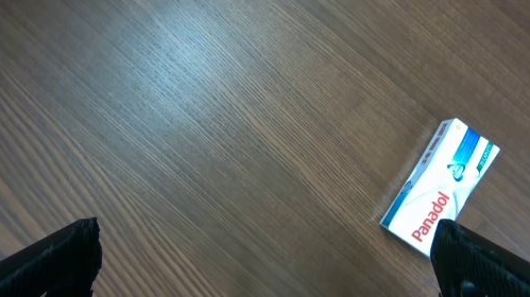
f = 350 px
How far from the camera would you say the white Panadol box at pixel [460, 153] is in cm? ~30.9 cm.
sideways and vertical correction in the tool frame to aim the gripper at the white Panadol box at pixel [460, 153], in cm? 17.4 cm right, 9.5 cm down.
